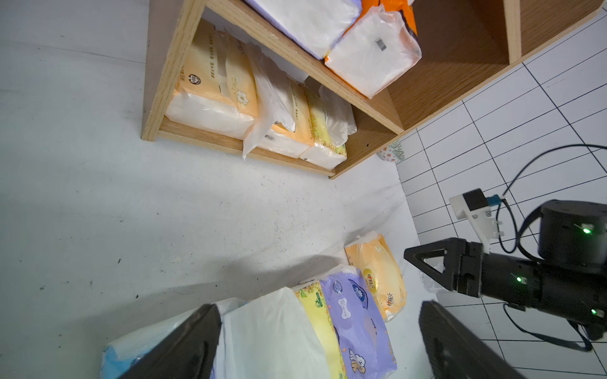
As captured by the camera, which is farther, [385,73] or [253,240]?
[253,240]

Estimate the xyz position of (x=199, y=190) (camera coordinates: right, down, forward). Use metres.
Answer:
(-0.133, 0.000, 0.253)

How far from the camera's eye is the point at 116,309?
0.17m

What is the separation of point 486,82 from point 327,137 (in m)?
0.23

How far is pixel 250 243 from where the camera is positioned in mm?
274

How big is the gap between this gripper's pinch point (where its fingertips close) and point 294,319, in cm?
11.0

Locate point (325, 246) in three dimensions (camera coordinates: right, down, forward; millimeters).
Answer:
(24, 92, 371)

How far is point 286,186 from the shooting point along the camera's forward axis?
35.9 centimetres

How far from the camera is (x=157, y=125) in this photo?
0.711 ft

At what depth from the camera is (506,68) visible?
0.27 meters

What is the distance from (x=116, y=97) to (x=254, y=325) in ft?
0.86

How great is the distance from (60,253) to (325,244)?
306 mm

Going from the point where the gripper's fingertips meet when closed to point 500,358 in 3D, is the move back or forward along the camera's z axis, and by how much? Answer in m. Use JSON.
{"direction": "back", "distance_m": 0.032}

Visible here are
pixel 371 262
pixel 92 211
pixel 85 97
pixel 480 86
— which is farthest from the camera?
pixel 371 262

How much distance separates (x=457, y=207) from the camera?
31.3cm

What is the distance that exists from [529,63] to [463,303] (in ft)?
2.29

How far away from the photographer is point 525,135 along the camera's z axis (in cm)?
60.3

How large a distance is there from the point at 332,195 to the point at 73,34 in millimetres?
401

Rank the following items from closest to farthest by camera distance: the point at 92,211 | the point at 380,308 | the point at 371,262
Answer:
the point at 92,211 < the point at 380,308 < the point at 371,262

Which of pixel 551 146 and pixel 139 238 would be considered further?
pixel 551 146

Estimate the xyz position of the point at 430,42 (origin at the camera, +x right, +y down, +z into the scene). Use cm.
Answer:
(18.8, -22.0, 33.8)

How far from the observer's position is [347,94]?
243mm

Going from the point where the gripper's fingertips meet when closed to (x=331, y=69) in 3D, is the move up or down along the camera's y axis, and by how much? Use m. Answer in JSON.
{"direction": "up", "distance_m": 0.165}

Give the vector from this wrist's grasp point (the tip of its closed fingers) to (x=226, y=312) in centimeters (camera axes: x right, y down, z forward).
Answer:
(-7.8, 5.5, 9.9)

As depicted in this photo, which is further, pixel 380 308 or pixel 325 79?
pixel 380 308

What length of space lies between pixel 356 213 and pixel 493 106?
0.59 metres

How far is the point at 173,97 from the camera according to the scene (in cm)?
21.3
